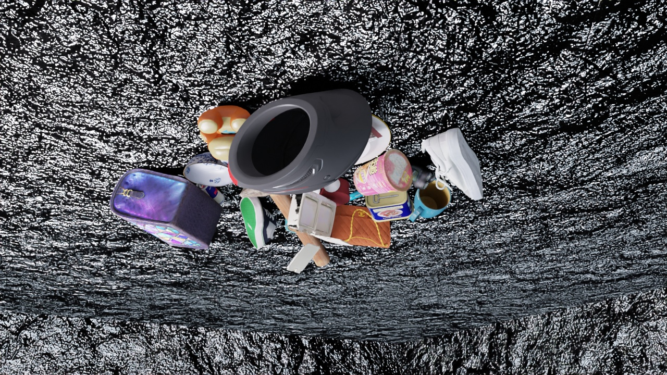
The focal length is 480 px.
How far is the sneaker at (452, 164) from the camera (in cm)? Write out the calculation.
Edges: (443, 132), (478, 200)
Real span across the view ~ 17.1 cm
Apparent span = sqrt((478 - 443)**2 + (200 - 132)**2) = 76 px
Distance = focal length * real span / apparent span = 480 * 17.1 / 76 = 108.0 cm
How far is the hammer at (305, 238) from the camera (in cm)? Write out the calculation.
Edges: (279, 194), (325, 265)
Real span across the view ~ 21.2 cm
Apparent span = sqrt((325 - 279)**2 + (265 - 194)**2) = 85 px
Distance = focal length * real span / apparent span = 480 * 21.2 / 85 = 119.7 cm
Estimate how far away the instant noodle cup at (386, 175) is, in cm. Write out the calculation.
Edges: (353, 175), (412, 175)
Real span across the view ~ 13.5 cm
Apparent span = 412 - 353 = 59 px
Distance = focal length * real span / apparent span = 480 * 13.5 / 59 = 109.8 cm
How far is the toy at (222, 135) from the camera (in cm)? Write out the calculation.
Edges: (240, 107), (215, 159)
Real span across the view ~ 11.3 cm
Apparent span = sqrt((240 - 215)**2 + (159 - 107)**2) = 58 px
Distance = focal length * real span / apparent span = 480 * 11.3 / 58 = 93.5 cm
